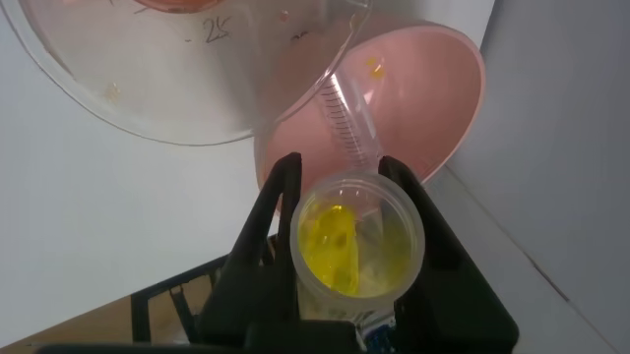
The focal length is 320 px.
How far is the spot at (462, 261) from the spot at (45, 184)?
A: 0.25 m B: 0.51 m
A
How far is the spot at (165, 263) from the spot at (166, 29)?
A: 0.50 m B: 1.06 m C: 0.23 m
C
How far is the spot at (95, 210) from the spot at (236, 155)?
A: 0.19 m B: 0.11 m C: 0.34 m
B
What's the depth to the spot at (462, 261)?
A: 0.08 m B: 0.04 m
A
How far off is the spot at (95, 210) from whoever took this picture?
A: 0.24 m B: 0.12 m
A
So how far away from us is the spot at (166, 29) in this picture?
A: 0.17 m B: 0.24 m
A
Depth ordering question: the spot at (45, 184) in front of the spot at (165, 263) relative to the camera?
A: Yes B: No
A
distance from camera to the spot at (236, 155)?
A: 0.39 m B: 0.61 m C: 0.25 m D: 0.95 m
C
